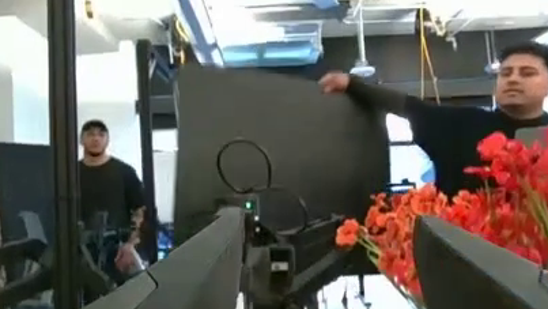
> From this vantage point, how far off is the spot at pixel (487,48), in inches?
Its depth is about 197 inches.
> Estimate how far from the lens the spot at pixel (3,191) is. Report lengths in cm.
About 369 centimeters from the camera.
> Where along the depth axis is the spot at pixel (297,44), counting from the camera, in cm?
Estimated at 491 centimeters.
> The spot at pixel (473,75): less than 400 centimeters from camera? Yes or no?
no
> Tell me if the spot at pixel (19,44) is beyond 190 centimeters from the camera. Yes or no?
yes
